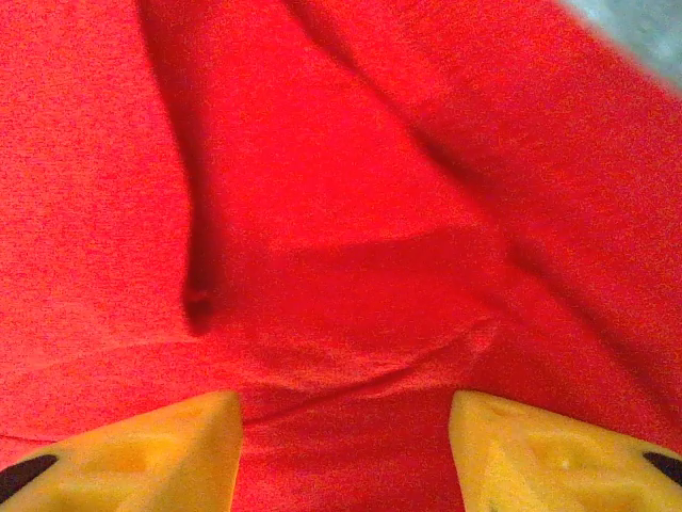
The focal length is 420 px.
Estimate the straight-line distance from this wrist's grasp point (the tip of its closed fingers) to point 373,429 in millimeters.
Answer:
15

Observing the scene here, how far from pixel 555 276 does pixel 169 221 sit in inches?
3.31

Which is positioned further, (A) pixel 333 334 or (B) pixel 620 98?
(A) pixel 333 334

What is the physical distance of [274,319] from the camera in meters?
0.096

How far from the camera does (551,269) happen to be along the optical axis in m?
0.082

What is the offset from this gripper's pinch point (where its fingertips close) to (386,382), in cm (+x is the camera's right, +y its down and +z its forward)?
(0.9, -0.5, 0.5)

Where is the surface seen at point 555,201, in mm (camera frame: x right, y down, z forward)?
(41, -10, 81)

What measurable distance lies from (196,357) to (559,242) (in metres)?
0.087

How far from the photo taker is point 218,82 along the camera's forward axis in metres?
0.086

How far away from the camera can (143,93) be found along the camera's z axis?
0.088 meters

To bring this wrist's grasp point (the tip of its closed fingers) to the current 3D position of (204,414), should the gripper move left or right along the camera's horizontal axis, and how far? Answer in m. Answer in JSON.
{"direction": "left", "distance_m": 0.027}

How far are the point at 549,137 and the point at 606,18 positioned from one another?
0.068 ft

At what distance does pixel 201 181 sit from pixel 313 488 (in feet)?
0.279

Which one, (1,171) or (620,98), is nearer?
(620,98)

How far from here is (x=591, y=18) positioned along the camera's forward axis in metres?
0.071

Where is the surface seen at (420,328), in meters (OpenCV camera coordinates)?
(0.016, 0.017, 0.092)

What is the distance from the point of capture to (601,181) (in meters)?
0.078

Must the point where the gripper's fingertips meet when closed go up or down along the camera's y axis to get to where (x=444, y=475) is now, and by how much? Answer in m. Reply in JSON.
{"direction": "down", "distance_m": 0.020}

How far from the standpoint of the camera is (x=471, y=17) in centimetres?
7.5

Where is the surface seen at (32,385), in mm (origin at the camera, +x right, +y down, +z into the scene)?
(-86, 37, 114)

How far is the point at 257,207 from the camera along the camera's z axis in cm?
9.2

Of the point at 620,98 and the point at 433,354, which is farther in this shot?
the point at 433,354

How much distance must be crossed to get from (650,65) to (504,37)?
0.025 meters

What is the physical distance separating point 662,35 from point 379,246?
0.060 m

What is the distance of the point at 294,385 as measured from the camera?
101mm
